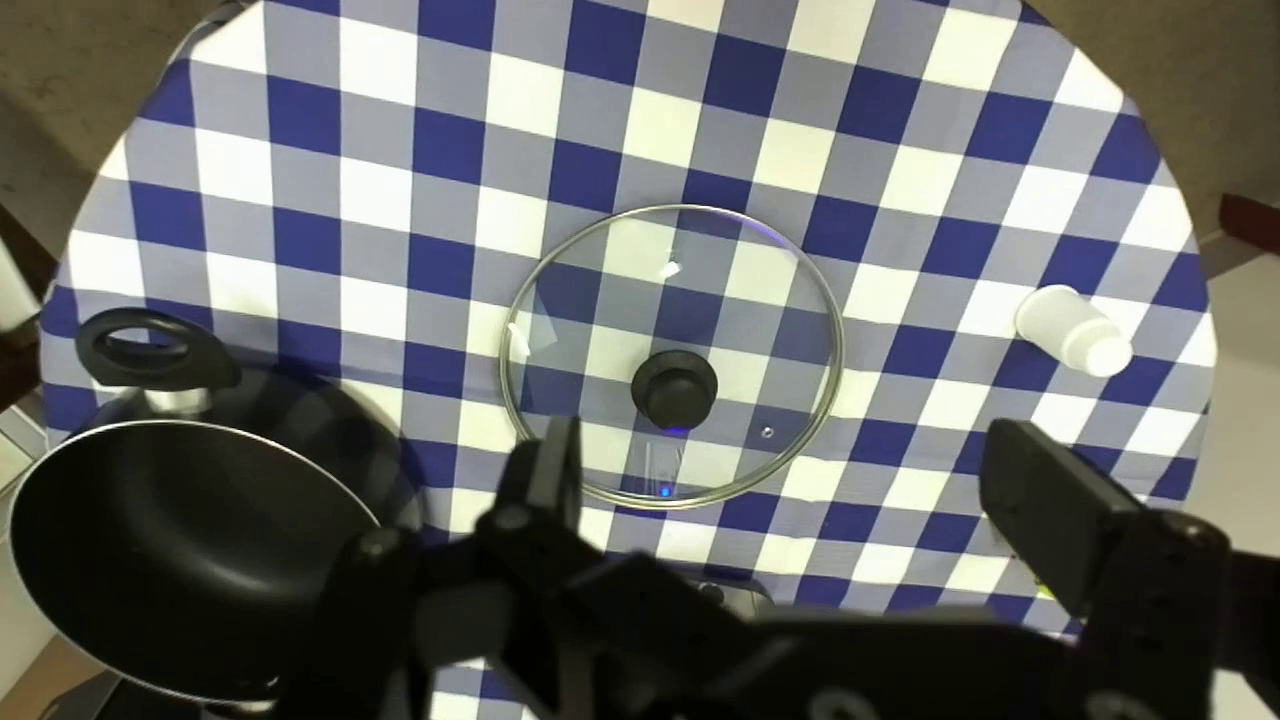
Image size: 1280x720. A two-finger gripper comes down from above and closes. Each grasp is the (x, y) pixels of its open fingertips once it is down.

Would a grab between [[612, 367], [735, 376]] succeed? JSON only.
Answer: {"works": true}

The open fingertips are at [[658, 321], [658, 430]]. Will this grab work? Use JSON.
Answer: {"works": true}

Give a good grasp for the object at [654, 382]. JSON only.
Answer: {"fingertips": [[615, 385], [728, 371]]}

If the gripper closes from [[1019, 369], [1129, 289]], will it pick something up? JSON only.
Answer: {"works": true}

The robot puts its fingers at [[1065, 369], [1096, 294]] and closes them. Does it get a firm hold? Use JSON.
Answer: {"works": true}

